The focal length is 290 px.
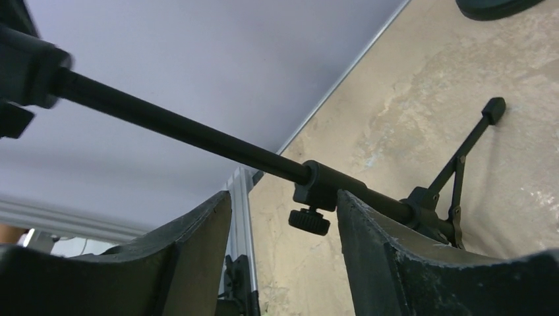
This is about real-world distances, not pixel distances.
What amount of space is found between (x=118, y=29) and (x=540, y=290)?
19.41 inches

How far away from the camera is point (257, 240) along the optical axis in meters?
0.478

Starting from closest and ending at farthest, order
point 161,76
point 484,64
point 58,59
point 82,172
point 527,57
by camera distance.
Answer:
1. point 58,59
2. point 527,57
3. point 484,64
4. point 161,76
5. point 82,172

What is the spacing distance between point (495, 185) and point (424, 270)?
20.3 centimetres

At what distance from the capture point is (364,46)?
42.5 cm

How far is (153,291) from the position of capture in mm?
68

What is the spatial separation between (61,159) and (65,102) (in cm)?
13.1

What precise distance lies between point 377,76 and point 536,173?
21.5cm

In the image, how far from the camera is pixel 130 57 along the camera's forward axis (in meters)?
0.425

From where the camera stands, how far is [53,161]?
0.524 metres

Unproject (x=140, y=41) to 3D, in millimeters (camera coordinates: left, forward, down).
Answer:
(209, 412, -176)

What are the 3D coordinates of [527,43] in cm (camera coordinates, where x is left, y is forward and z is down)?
(-19.9, 23.2, -9.8)

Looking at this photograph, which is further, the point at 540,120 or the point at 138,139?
the point at 138,139

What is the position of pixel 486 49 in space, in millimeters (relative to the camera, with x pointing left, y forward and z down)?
(-184, 259, -103)

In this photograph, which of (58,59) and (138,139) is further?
(138,139)

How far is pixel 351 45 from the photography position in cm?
45.8

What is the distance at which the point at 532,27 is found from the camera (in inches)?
9.18

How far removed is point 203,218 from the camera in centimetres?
10.5

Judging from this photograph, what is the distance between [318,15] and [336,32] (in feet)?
0.133

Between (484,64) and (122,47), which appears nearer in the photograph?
(484,64)

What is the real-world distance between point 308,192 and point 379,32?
1.157ft

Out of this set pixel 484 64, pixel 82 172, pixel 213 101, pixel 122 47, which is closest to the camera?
pixel 484 64

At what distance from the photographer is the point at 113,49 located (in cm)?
41.3
